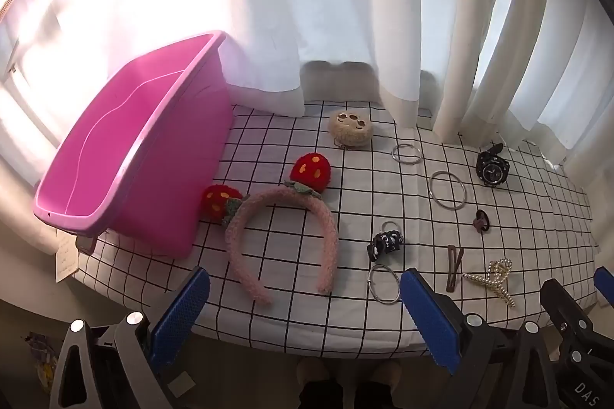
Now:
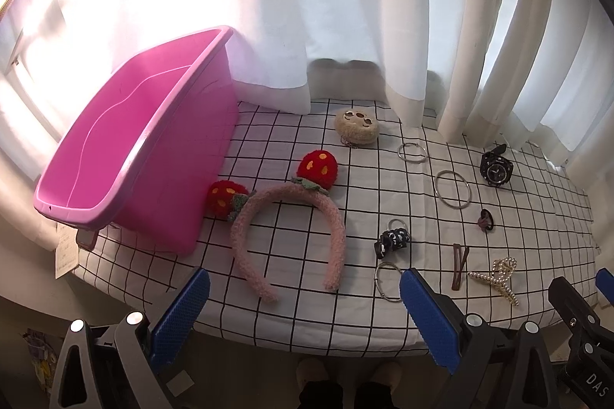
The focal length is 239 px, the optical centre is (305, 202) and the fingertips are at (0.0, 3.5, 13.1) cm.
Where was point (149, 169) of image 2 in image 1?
[143, 174]
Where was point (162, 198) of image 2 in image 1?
[156, 203]
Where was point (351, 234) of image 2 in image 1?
[344, 237]
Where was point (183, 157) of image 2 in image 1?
[176, 162]
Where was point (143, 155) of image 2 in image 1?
[138, 161]
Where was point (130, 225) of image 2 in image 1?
[126, 231]
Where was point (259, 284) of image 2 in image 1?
[253, 287]
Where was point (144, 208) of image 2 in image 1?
[140, 213]
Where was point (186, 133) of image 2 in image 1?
[179, 138]
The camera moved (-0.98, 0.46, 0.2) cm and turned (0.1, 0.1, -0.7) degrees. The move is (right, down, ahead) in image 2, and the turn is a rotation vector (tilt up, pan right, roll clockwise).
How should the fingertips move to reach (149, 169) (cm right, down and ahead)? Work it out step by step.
Match in image 1: (143, 174)
Lens distortion: too large to triangulate
Estimated depth ≈ 18.7 cm
Right of the camera ≈ -14.6 cm
Down from the camera ≈ -3.2 cm
From the fingertips = (right, down, depth) − fingertips = (-14.6, -3.2, 18.7) − (0.0, 3.5, 13.1) = (-14.6, -6.7, 5.6) cm
Between the fingers? no
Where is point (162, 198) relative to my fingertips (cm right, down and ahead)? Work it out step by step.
Match in image 1: (156, 203)
Lens distortion: too large to triangulate
Estimated depth ≈ 21.9 cm
Right of the camera ≈ -15.1 cm
Down from the camera ≈ -0.5 cm
From the fingertips = (right, down, depth) − fingertips = (-15.1, -0.5, 21.9) − (0.0, 3.5, 13.1) = (-15.1, -4.0, 8.8) cm
Between the fingers? no
